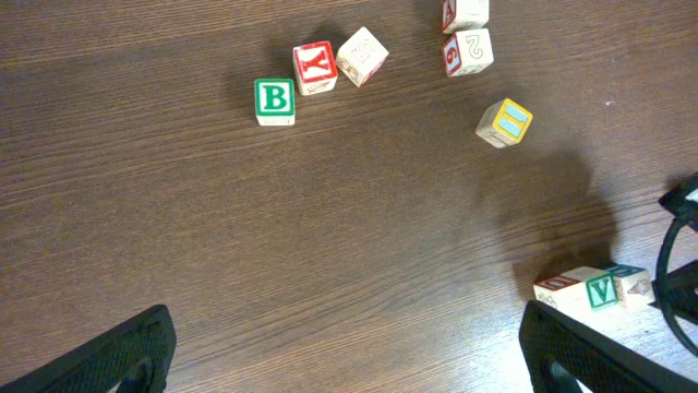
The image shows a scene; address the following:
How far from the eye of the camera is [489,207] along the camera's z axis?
33.3cm

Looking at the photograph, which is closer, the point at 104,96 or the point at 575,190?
the point at 104,96

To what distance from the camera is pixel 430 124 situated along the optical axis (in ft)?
1.07

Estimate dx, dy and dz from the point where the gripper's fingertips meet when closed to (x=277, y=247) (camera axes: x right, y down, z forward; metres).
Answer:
(-0.061, 0.009, 0.206)

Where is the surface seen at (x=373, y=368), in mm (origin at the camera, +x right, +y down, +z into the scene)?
(20, 151, 311)

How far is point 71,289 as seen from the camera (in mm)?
276

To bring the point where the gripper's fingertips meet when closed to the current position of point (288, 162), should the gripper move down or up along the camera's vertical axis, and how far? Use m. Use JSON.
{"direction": "up", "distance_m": 0.064}

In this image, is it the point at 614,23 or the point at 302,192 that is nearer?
the point at 302,192

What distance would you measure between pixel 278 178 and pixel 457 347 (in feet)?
0.73

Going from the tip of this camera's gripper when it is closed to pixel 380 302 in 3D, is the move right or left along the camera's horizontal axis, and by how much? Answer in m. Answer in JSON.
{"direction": "right", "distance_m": 0.027}

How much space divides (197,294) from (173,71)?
18.6cm

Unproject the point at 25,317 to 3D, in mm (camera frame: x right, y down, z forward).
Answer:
(-250, 92, 270)

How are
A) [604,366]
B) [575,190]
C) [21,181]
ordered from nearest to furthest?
1. [604,366]
2. [21,181]
3. [575,190]

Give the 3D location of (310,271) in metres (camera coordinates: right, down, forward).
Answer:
(-0.035, 0.064, 0.305)

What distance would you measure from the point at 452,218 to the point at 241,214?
0.19 m

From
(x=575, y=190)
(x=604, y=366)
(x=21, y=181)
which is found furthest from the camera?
(x=575, y=190)

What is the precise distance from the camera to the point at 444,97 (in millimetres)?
330

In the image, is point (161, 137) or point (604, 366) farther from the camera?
point (161, 137)

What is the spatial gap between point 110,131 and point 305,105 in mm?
160

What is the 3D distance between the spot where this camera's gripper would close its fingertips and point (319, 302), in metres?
0.22

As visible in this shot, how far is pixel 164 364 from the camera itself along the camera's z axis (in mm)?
91

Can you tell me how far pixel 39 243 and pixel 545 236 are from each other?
0.44 metres

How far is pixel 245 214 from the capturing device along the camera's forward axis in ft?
0.98

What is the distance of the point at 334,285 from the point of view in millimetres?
308

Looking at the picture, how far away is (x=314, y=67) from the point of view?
0.920 feet

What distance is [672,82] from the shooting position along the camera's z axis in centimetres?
37.2

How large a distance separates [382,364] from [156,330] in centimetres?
26.4
